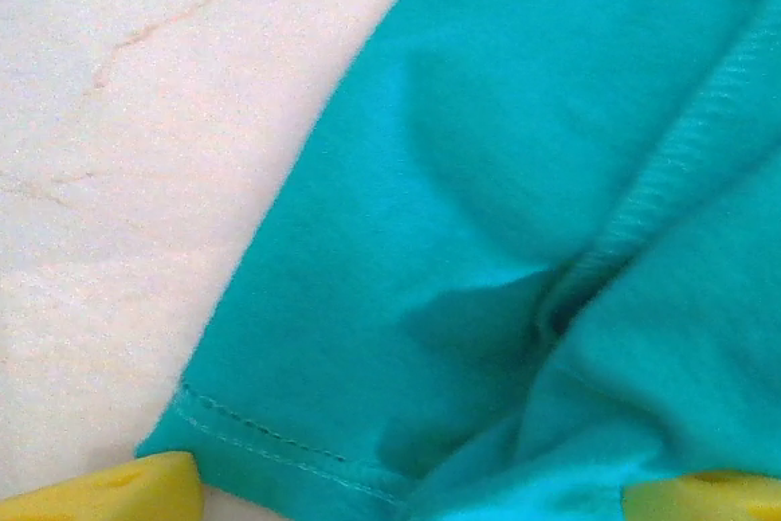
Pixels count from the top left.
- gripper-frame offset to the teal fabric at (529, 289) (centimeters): 2.4 to the right, 2.4 up and 2.8 forward
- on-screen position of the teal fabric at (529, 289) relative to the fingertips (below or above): above
